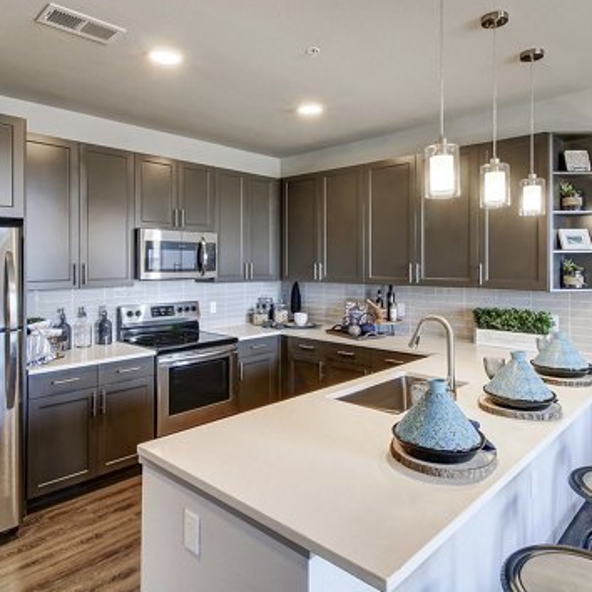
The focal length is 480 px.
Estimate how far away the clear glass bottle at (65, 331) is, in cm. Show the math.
Edges: (57, 308), (67, 350)
Real size: about 29.8 cm
Size in the image = sqrt((67 - 57)^2 + (350 - 308)^2) = 43 px
Depth = focal length * real size / size in the image = 480 * 29.8 / 43 = 332.7 cm
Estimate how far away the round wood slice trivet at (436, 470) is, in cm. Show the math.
Edges: (391, 458), (497, 462)
Real size: about 30.2 cm
Size in the image = sqrt((497 - 391)^2 + (462 - 458)^2) = 106 px
Depth = focal length * real size / size in the image = 480 * 30.2 / 106 = 136.8 cm
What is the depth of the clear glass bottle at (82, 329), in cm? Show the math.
Edges: (82, 305), (82, 348)
Real size: about 30.8 cm
Size in the image = 348 - 305 = 43 px
Depth = focal length * real size / size in the image = 480 * 30.8 / 43 = 343.8 cm
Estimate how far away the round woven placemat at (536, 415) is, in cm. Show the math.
Edges: (478, 406), (562, 411)
Real size: about 32.8 cm
Size in the image = sqrt((562 - 478)^2 + (411 - 406)^2) = 84 px
Depth = focal length * real size / size in the image = 480 * 32.8 / 84 = 187.4 cm
